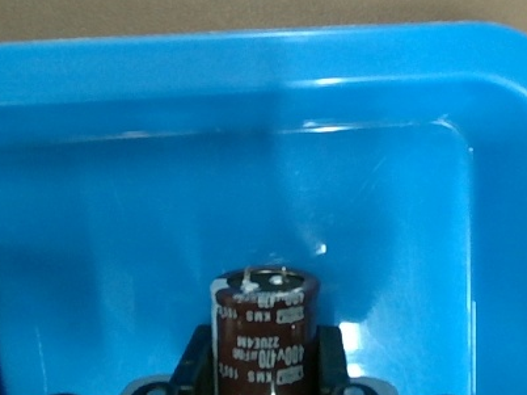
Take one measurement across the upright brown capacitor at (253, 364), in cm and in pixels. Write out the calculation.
Real size ≈ 2.7 cm
Endpoints: (214, 364), (315, 364)
Size in pixels = 315 - 214 = 101 px
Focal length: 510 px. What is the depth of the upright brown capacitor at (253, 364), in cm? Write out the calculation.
Distance from the camera = focal length * real size / size in pixels = 510 * 2.7 / 101 = 13.6 cm
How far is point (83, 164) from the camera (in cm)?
14.7
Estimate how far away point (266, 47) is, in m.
0.117
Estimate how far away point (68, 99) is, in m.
0.115
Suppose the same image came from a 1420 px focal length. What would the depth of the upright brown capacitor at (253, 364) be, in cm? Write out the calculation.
Distance from the camera = focal length * real size / size in pixels = 1420 * 2.7 / 101 = 38.0 cm
